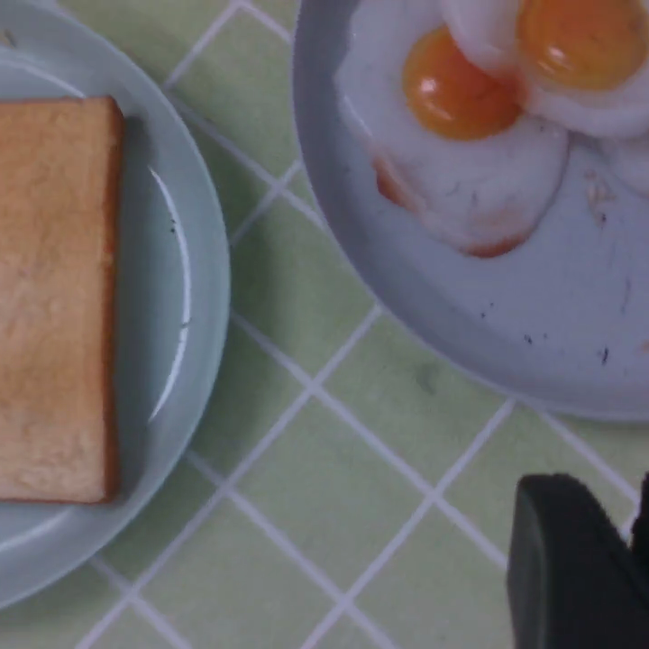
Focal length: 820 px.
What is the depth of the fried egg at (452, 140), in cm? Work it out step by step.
True span ≈ 8.6 cm
Endpoints: (350, 37), (535, 225)
Span in pixels = sqrt((535 - 350)^2 + (225 - 37)^2) = 264 px
Depth = focal length * true span / span in pixels = 820 * 8.6 / 264 = 26.7 cm
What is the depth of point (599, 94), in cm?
25.1
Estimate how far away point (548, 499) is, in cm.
10.1
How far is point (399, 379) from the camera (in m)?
0.258
